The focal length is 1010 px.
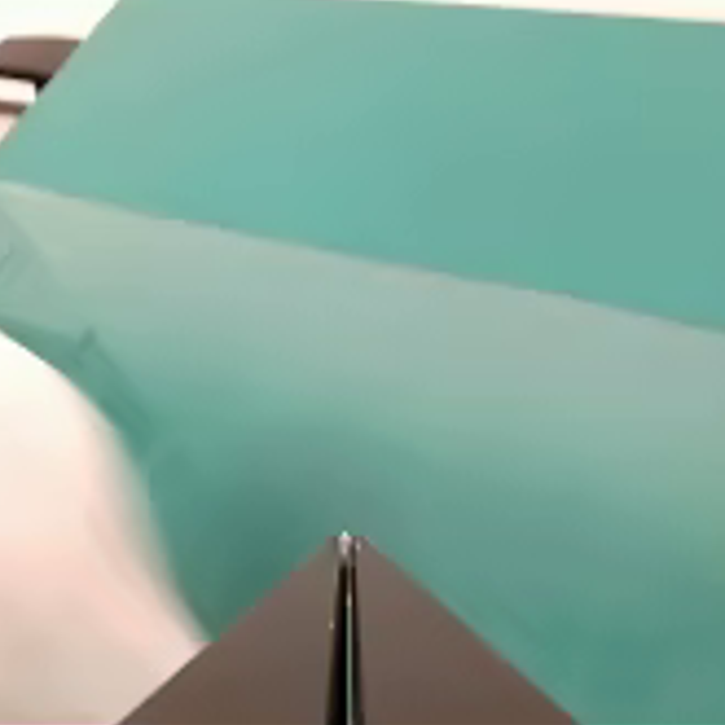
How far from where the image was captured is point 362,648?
0.12 m

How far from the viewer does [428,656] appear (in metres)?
0.12

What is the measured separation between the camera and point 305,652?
12.1 cm

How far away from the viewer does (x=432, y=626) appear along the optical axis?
129mm

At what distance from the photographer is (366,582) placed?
0.473ft

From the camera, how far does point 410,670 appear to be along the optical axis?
115 millimetres

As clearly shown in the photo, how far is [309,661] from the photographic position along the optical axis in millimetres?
119

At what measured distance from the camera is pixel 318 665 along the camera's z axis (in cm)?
11.9

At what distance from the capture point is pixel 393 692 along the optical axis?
0.11 meters
